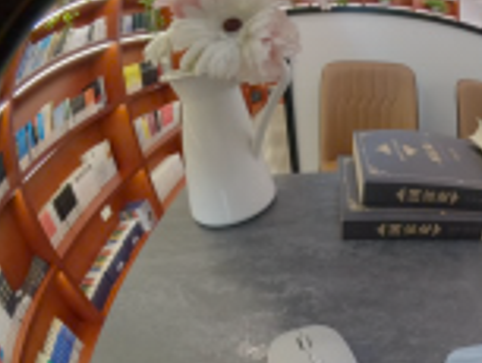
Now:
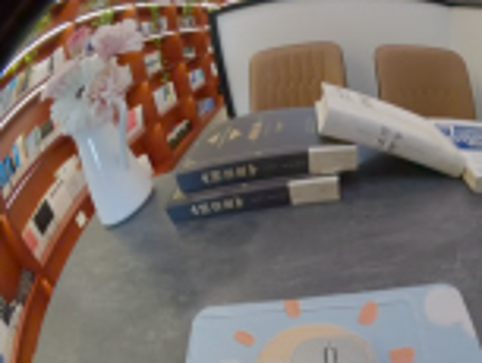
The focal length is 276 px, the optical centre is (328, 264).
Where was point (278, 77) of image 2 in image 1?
[351, 93]
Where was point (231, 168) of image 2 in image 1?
[434, 191]
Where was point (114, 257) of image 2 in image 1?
[247, 273]
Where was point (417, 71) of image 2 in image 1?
out of view
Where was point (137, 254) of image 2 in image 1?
[295, 274]
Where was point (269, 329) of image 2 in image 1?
out of view
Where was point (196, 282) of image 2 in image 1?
[423, 320]
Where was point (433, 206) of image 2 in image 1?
out of view
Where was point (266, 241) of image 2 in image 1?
[478, 277]
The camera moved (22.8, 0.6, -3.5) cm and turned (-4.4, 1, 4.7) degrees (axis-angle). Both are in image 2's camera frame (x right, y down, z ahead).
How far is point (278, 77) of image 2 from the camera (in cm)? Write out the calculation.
Same point in image 1: (351, 93)
Lens distortion: too large to triangulate
Estimated depth ≈ 95.1 cm
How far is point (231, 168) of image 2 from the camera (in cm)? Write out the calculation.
Same point in image 1: (434, 191)
Lens distortion: too large to triangulate
Estimated depth ≈ 31.5 cm
